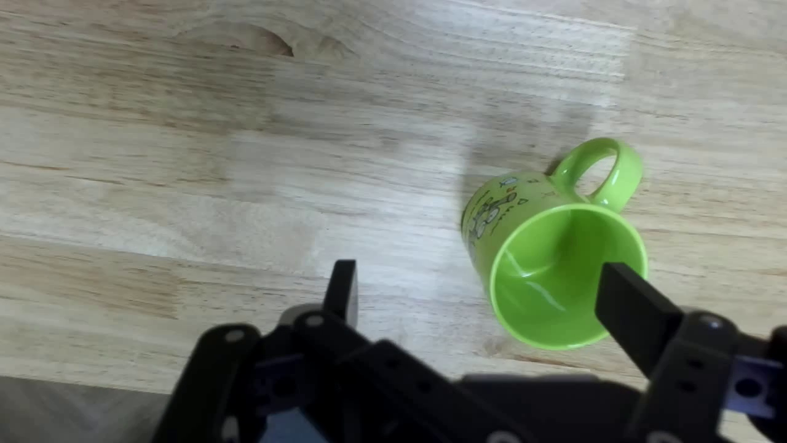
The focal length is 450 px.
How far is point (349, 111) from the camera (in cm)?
30.6
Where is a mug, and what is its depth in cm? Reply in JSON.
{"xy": [545, 232], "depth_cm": 32.5}
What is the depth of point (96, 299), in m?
0.343
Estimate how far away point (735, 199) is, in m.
0.329
